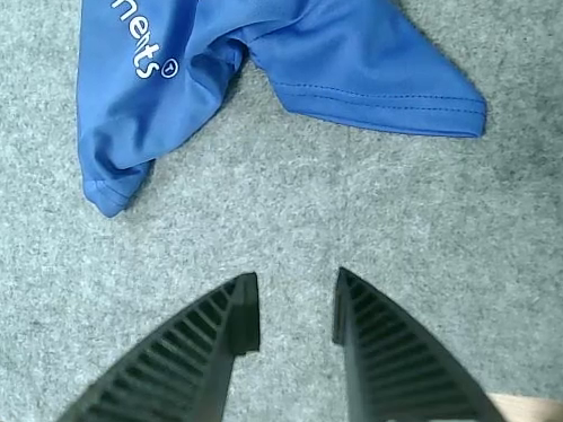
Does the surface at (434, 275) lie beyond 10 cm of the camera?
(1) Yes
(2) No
(1)
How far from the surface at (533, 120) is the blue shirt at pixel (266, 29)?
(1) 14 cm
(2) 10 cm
(1)
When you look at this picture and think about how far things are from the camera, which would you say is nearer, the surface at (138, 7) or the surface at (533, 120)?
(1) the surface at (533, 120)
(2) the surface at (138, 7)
(1)
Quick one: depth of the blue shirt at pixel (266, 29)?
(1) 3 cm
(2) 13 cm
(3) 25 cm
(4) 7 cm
(3)
